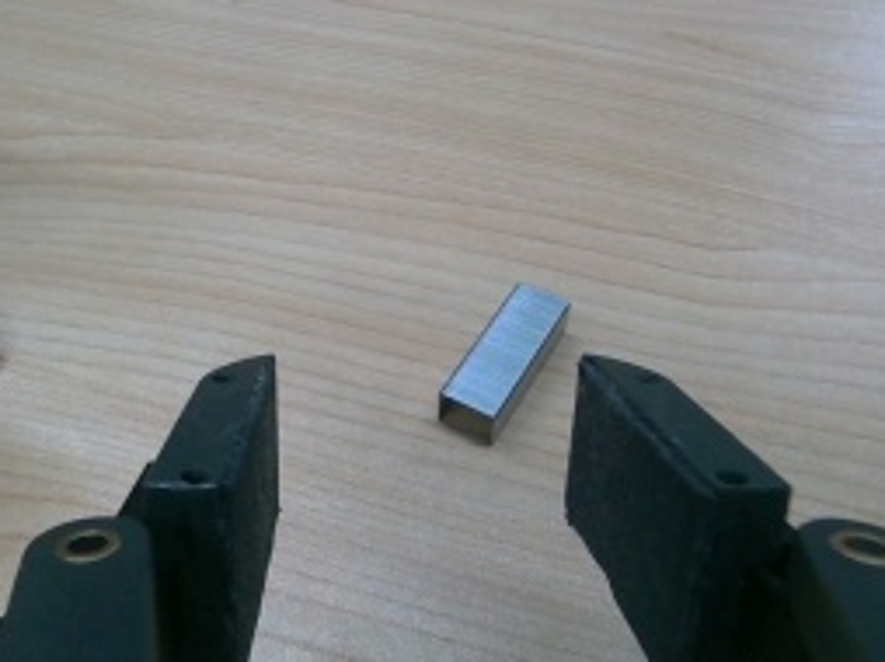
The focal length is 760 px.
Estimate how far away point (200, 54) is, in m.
0.26
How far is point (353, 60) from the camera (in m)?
0.25
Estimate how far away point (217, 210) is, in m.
0.21
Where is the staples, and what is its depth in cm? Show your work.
Location: (506, 360)
Opposite edges: (457, 432), (545, 293)
Span in the image = sqrt((545 - 457)^2 + (432 - 293)^2) = 165 px
Real span ≈ 3.6 cm
Depth = focal length * real span / span in the image = 760 * 3.6 / 165 = 16.6 cm
